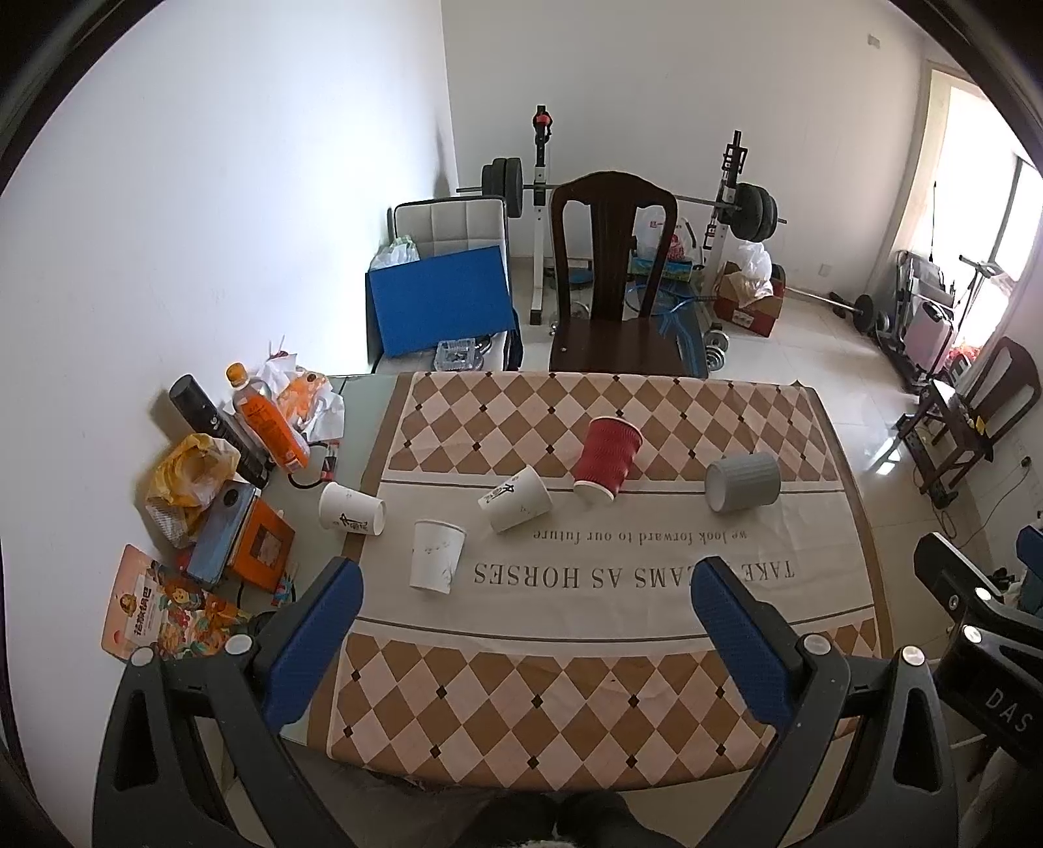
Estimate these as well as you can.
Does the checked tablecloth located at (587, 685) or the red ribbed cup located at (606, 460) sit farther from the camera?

red ribbed cup

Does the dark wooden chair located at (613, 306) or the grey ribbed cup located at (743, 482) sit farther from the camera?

dark wooden chair

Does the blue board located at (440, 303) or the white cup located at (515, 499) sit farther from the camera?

blue board

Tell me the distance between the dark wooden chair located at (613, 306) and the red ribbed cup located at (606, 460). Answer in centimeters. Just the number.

97.6

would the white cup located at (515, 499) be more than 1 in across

Yes

